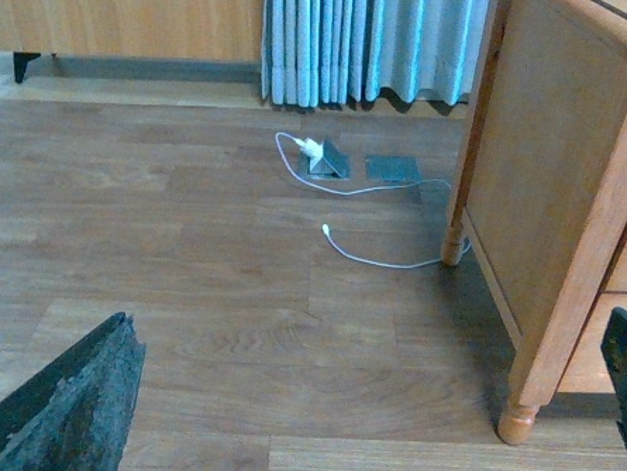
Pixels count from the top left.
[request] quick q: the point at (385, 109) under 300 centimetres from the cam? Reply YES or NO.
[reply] YES
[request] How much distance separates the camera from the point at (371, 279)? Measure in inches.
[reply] Estimated at 38.8 inches.
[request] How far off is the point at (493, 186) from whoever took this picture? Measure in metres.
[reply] About 0.790 metres.
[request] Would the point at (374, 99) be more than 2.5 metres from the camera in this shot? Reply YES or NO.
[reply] NO
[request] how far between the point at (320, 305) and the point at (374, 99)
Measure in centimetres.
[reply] Just about 87.1 centimetres.
